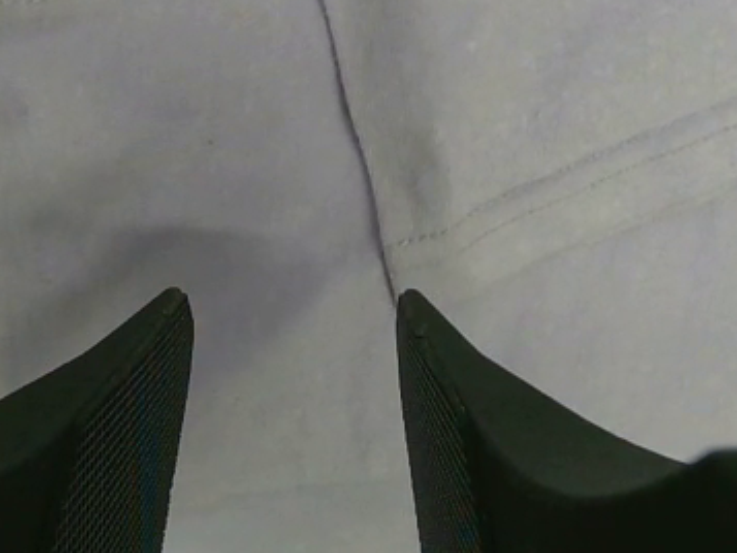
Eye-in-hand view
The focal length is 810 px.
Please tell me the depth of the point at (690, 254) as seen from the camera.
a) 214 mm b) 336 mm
a
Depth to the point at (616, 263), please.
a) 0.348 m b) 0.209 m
b
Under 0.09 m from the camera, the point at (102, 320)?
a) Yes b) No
b
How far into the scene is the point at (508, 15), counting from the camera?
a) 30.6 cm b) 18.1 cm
b
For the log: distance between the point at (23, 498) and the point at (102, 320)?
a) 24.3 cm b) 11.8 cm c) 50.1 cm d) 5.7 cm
b
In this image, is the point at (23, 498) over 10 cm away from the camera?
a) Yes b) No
b
